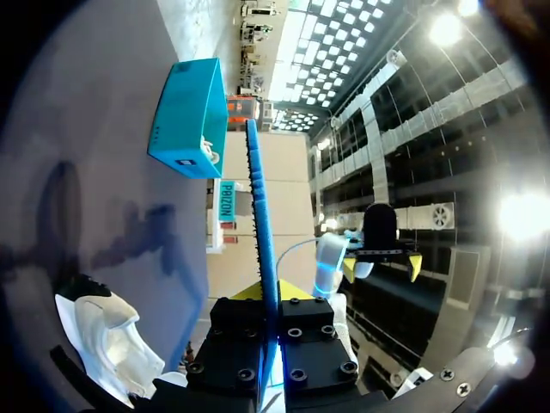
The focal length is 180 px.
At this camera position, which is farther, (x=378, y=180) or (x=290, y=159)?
(x=378, y=180)

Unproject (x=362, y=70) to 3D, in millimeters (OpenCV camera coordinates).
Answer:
(3470, -5502, 4880)

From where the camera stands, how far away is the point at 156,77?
0.944 ft

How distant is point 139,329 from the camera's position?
250mm

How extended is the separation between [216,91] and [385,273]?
6022mm

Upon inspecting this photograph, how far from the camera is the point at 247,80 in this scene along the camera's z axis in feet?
19.143

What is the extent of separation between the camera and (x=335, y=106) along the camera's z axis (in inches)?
290.09

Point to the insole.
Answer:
[260,215]

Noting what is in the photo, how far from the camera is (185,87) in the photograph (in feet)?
1.139

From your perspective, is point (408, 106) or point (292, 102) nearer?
point (408, 106)

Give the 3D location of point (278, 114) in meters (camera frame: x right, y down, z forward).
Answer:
(0.204, -4.387, 7.514)

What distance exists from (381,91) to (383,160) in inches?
102.36

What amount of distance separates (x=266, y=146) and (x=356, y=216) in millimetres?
4661

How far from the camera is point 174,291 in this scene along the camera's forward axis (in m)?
0.497

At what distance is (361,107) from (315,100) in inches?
96.80

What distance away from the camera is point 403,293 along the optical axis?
373.8cm

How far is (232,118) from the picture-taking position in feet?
12.107

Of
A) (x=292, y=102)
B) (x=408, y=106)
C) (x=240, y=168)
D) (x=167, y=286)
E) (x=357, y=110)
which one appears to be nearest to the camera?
(x=167, y=286)
